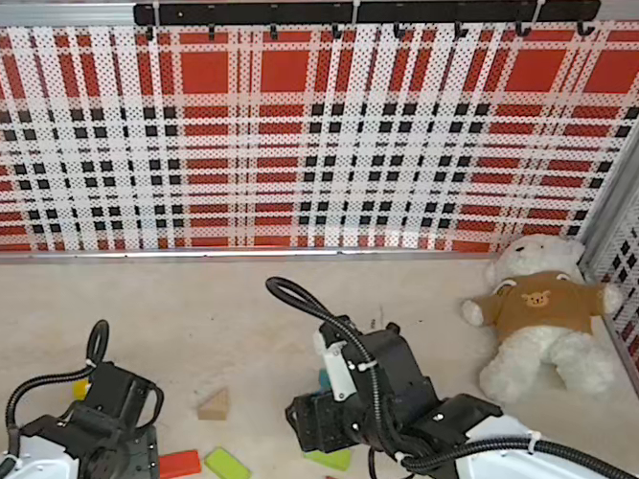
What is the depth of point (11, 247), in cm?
125.0
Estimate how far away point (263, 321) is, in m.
1.152
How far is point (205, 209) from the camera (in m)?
1.243
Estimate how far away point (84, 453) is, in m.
0.637
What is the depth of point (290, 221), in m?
1.263
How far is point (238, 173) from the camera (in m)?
1.173
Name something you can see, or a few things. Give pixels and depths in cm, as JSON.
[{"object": "lime green block", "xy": [219, 461], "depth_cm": 97.4}]
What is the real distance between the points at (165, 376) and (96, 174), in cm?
36.0
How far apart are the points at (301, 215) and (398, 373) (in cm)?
62.3
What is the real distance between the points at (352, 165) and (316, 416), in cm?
53.2
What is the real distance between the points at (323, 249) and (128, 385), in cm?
65.8
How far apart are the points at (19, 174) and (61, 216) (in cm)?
11.0
